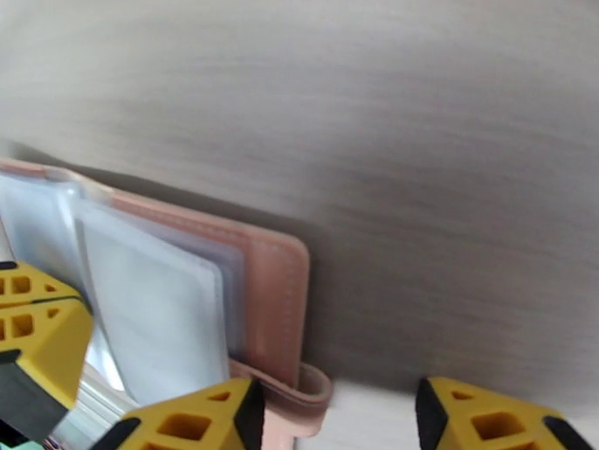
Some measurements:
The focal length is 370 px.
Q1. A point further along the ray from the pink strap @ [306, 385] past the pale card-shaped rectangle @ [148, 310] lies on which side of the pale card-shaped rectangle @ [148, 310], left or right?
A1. Left

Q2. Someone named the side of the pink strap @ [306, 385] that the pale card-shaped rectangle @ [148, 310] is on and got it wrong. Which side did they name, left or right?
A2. Right

